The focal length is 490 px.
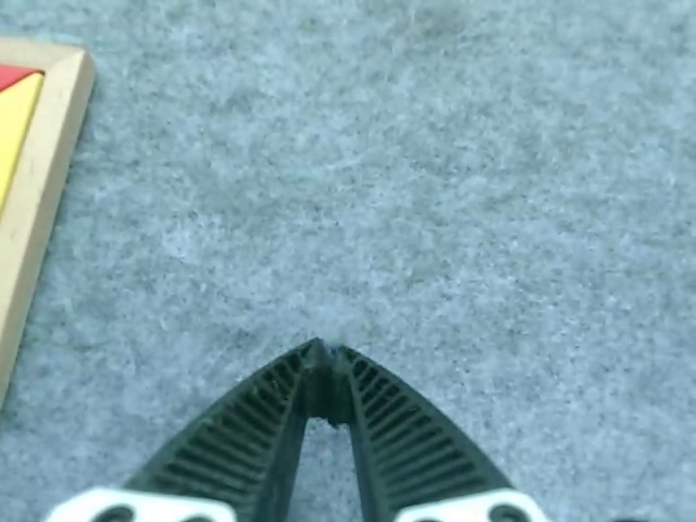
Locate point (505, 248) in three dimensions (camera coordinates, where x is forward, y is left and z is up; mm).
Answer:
(150, -44, 4)

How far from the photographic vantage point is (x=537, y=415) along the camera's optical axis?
0.459 feet

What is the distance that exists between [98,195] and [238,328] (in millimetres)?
59

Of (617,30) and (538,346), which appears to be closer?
(538,346)

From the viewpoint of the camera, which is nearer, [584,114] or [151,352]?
[151,352]

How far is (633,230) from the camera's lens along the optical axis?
0.500 ft

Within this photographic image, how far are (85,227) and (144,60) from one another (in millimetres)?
57

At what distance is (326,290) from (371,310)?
0.047 feet

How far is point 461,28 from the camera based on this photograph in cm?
16.6

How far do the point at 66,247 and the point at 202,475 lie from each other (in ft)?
0.308

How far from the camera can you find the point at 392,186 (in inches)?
6.01

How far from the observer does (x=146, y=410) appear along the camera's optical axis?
13.4 centimetres

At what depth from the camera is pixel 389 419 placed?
0.321ft

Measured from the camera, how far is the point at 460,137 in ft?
0.516

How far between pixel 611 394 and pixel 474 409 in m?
0.040

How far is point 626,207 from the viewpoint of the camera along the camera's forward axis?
154mm

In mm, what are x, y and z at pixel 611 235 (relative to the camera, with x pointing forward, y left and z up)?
(152, -77, 8)

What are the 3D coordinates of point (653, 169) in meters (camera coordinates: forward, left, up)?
(0.157, -0.093, 0.030)

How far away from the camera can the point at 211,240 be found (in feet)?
0.477

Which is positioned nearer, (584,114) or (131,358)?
(131,358)

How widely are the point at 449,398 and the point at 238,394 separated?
6.5 centimetres
